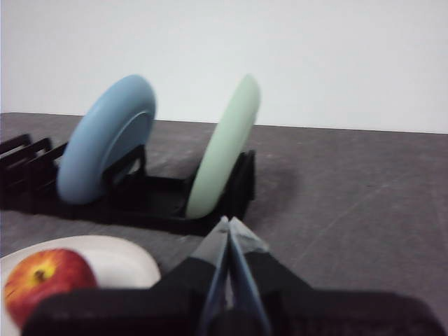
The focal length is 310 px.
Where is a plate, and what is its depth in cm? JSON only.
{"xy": [117, 125], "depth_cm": 36.9}
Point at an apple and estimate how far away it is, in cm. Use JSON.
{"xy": [49, 272], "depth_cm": 25.9}
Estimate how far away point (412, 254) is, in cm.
36.3
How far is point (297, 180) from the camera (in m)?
0.532
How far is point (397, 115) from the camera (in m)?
0.730
